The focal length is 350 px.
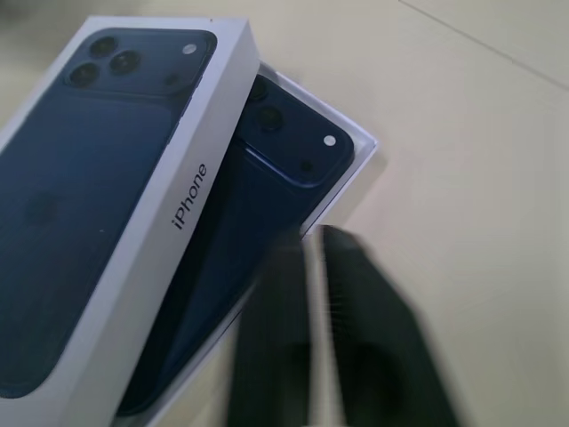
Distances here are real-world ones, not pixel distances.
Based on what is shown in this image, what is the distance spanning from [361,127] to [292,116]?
36 millimetres

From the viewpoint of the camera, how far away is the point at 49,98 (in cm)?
14.7

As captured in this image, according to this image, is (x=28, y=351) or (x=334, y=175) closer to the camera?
(x=28, y=351)

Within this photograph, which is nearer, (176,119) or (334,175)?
(176,119)

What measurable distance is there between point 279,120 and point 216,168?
0.047 m

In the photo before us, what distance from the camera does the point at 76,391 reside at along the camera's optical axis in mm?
94

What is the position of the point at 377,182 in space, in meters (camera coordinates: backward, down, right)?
(-0.177, -0.015, 0.049)

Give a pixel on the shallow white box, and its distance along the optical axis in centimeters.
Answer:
(354, 169), 17.5 centimeters

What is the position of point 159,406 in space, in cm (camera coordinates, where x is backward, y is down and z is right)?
(-13.0, 7.2, -4.5)

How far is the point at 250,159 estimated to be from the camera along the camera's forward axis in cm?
16.1

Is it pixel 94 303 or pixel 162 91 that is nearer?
pixel 94 303

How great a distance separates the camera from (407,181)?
0.588ft

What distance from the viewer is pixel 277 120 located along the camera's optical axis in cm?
17.0

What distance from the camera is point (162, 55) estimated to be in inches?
5.68

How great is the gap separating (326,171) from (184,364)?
10.0cm

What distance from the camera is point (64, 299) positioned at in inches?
4.04

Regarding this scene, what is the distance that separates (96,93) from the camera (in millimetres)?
142

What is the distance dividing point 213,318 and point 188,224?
36 mm
